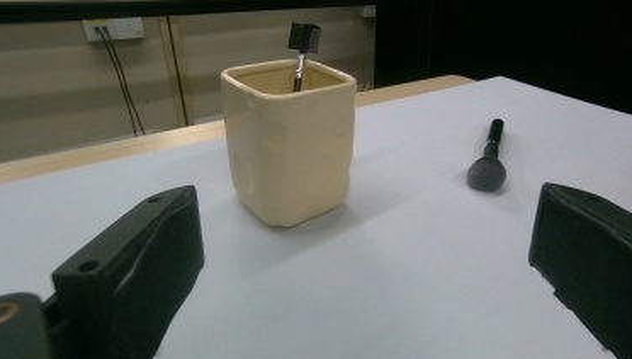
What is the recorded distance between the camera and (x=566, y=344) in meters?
0.205

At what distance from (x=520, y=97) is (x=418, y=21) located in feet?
3.218

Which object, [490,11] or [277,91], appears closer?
[277,91]

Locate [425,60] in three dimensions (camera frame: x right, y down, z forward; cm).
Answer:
(45.8, -49.6, 151.4)

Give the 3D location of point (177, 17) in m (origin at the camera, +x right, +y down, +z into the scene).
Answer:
(-0.499, -0.585, 1.346)

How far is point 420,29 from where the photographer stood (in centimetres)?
143.2

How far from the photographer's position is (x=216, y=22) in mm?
1427

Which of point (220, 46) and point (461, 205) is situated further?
point (220, 46)

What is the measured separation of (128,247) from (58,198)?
0.319 meters

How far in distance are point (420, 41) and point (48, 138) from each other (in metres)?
1.394

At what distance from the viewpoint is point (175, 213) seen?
0.083m

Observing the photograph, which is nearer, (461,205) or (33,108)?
(461,205)

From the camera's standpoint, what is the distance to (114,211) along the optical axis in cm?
30.9

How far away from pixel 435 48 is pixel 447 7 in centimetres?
16.2

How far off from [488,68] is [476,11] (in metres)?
0.200

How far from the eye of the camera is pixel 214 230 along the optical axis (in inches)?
11.38

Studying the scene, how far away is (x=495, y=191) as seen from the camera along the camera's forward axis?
339 millimetres

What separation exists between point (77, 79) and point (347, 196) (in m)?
1.255

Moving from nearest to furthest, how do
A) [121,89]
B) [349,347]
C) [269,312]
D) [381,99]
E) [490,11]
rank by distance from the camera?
[349,347] → [269,312] → [381,99] → [490,11] → [121,89]

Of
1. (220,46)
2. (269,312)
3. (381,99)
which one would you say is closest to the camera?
(269,312)

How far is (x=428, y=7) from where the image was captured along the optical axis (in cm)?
139.8

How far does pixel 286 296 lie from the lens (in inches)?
9.24

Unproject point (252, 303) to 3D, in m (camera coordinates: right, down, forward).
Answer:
(-0.039, 0.077, 0.230)
